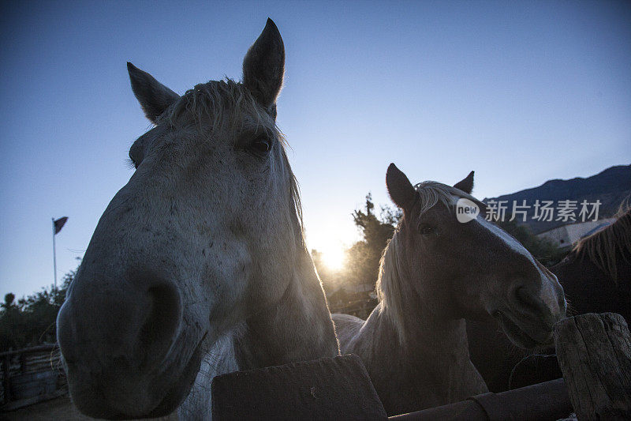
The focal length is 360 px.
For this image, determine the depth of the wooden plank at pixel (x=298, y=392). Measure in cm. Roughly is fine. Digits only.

52

